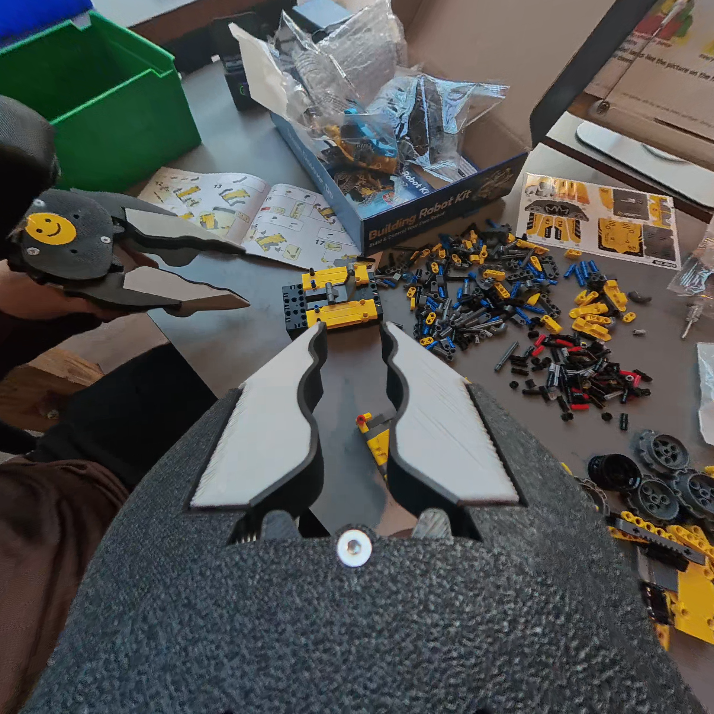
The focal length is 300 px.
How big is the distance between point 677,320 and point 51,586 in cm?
65.0

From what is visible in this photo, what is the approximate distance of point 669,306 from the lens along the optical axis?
1.108 ft

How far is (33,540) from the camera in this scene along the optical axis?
25.4cm

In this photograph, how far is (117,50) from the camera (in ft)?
1.50

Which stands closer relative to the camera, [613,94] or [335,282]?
[335,282]

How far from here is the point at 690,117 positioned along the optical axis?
332 millimetres

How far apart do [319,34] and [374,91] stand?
0.674 feet

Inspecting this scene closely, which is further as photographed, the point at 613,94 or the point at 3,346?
the point at 613,94

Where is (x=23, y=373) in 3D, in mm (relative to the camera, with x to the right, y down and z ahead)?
(-846, 41, 760)

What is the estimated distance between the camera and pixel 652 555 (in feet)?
0.77

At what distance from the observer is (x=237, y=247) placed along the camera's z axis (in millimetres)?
307

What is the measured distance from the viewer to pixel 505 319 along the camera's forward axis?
1.103 ft

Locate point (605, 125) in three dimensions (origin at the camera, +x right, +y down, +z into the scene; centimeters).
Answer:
(30.9, -28.8, 37.3)

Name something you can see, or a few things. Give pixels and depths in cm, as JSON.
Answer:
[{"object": "blue cardboard box", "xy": [433, 212], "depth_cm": 36.3}, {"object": "sticker sheet", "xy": [598, 216], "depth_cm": 39.3}, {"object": "green bin", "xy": [116, 116], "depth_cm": 37.6}, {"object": "yellow smiley sticker", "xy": [50, 228], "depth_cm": 21.3}]

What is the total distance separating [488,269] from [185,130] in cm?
48.5

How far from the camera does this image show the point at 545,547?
0.183 ft

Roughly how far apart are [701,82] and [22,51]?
0.84 metres

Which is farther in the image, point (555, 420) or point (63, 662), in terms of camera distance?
point (555, 420)
